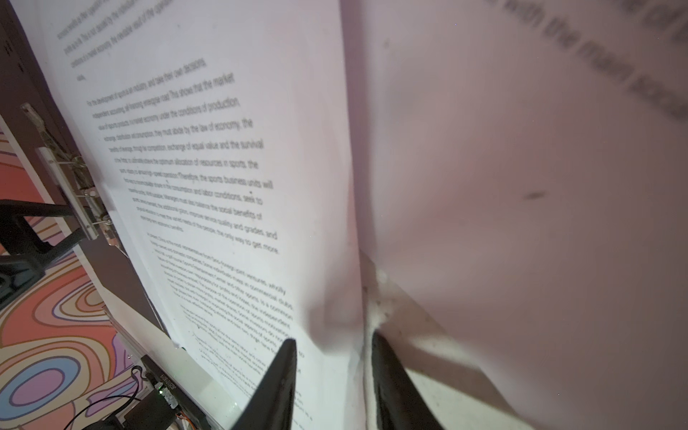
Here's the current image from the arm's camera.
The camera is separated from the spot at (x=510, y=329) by 64 millimetres.
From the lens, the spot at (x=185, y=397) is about 391 millimetres away.
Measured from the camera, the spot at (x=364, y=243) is 78 millimetres away.
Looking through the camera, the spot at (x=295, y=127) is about 69 millimetres away.
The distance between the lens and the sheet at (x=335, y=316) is 96 millimetres.
